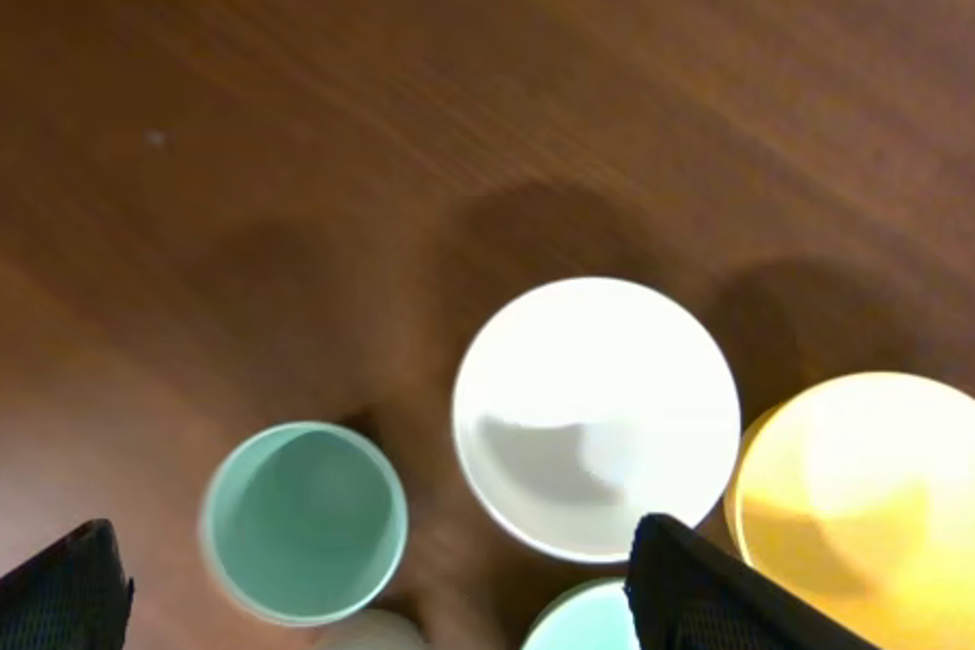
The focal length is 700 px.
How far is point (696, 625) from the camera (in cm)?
7.7
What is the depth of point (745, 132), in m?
0.355
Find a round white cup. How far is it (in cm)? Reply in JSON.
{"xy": [595, 416], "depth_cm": 34.2}
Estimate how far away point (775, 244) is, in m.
0.344
